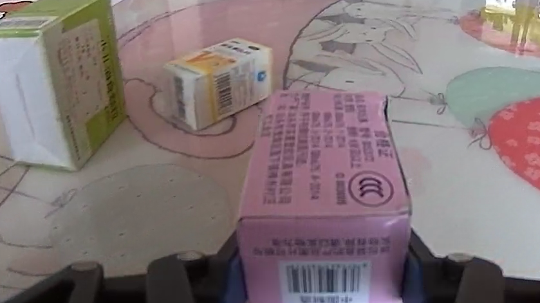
Query: quick q: the barcode or the small yellow-and-white box seen at (217, 84), which is smaller in real life?
Result: the barcode
Query: To get to the green-and-white box seen at (54, 84), must the barcode move right or left in the picture?
Result: left
Query: From the camera's view, to reach the small yellow-and-white box seen at (217, 84), which way must the green-and-white box seen at (54, 84) travel horizontally?
Result: right
